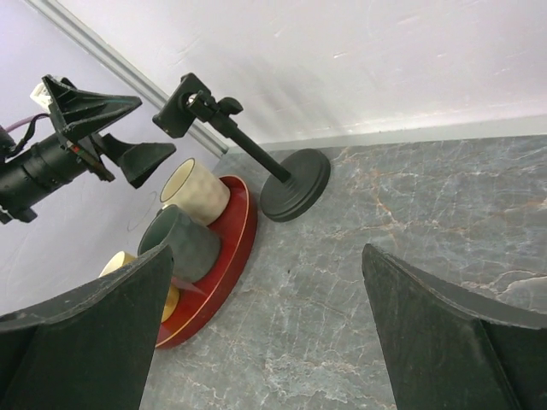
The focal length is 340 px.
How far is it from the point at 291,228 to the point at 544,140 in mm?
256

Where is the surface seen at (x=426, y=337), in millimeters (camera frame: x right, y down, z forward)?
(42, 36, 90)

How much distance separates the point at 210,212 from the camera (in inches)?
21.40

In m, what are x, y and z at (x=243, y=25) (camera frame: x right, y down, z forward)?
(-0.033, -0.210, 0.386)

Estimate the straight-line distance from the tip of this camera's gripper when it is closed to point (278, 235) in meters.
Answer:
0.27

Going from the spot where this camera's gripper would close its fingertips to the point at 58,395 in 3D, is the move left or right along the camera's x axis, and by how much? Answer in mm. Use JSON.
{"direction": "left", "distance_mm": 43}

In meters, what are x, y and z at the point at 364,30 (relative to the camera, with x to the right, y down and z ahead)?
(0.084, -0.160, 0.302)

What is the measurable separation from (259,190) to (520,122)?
1.112 feet

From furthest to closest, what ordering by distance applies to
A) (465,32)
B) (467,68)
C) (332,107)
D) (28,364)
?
(332,107) > (467,68) > (465,32) > (28,364)

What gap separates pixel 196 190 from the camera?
1.711 ft

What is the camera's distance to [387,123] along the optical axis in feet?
1.28

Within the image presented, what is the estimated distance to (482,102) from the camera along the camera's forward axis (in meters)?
0.30

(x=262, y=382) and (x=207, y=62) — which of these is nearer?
(x=262, y=382)

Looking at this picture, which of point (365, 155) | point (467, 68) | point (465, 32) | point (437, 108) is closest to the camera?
point (465, 32)

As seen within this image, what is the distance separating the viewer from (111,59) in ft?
2.10

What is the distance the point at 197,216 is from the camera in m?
0.54

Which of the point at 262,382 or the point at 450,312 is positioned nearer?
the point at 450,312

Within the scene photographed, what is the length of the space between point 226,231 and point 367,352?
12.04 inches

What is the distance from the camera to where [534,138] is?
25.8 cm

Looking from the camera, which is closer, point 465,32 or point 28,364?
point 28,364

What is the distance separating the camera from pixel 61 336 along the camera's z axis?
7.0 centimetres

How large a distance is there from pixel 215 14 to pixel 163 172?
15.83 inches

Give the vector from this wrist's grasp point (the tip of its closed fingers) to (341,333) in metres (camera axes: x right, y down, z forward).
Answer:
(0.060, 0.087, 0.131)

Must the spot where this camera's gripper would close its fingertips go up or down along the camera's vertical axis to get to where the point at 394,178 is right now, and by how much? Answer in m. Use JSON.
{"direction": "up", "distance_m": 0.049}

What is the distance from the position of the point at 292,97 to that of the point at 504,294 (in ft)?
1.12

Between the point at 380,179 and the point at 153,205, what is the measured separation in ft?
1.72

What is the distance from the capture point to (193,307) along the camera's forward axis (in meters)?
0.46
